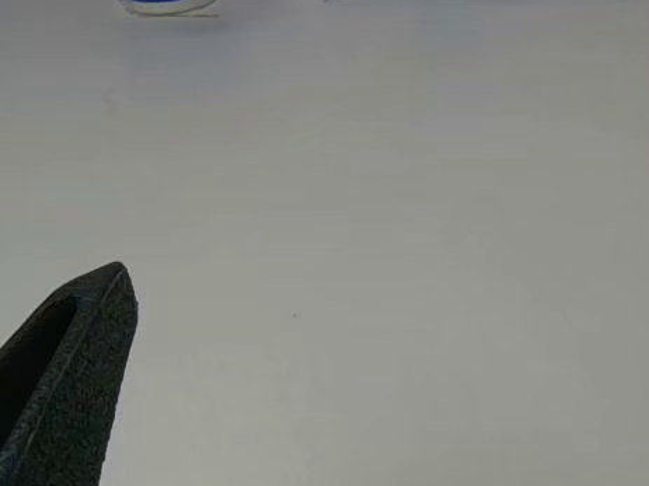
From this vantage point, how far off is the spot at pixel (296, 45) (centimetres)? 49.8cm.
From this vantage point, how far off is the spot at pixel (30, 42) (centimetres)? 52.8cm.
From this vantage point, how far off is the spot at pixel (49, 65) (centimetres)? 50.3cm.
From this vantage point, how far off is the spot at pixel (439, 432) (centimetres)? 27.2cm.
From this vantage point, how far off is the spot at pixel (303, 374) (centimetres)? 29.9cm.
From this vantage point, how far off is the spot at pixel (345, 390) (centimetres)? 29.1cm.
